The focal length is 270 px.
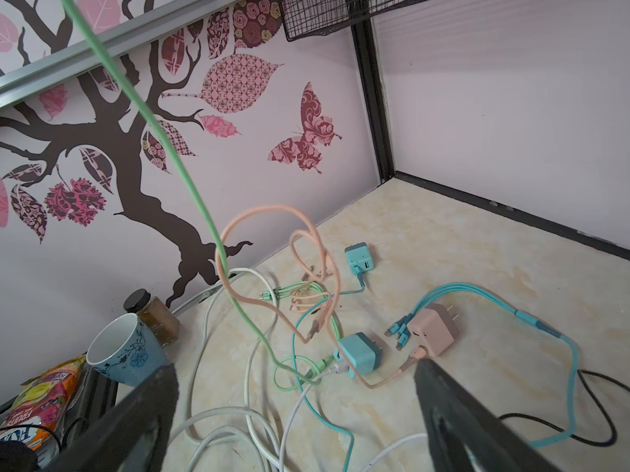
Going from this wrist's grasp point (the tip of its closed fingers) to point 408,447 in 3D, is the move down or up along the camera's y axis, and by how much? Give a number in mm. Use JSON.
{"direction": "down", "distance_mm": 154}

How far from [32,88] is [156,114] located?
0.161 metres

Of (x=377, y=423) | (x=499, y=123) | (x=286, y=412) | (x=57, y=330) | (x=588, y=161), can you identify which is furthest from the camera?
(x=57, y=330)

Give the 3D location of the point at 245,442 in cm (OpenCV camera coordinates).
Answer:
(-8.7, 23.8, 33.1)

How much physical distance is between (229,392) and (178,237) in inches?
12.47

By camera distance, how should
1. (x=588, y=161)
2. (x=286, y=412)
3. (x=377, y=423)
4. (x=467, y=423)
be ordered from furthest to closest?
(x=588, y=161), (x=286, y=412), (x=377, y=423), (x=467, y=423)

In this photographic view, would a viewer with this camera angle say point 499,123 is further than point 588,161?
Yes

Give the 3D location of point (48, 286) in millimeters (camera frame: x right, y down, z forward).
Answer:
(-508, 90, 469)

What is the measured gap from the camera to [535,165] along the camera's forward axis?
437mm

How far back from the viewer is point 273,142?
0.568 m

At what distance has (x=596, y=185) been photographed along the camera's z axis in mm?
389

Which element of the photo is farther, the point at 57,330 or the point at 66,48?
the point at 57,330

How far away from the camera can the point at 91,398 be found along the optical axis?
0.442 metres

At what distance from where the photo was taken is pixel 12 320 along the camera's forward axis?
460mm

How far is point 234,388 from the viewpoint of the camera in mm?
387

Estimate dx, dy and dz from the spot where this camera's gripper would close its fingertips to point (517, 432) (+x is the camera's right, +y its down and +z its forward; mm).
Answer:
(197, 126, 177)

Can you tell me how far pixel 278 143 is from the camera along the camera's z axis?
1.881 ft

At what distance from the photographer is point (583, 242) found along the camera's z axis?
404 millimetres

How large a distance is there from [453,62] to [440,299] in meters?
0.368

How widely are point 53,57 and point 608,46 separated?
70.0cm

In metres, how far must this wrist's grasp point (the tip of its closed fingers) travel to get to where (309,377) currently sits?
0.301

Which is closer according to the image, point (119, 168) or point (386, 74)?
point (119, 168)

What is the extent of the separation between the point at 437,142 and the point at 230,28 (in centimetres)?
45.2

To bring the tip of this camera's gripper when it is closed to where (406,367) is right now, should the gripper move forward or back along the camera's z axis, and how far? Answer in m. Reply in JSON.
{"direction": "forward", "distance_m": 0.244}

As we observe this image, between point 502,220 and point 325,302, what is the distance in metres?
0.324

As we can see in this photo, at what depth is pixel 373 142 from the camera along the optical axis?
685mm

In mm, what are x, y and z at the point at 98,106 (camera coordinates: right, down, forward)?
(-361, -202, 405)
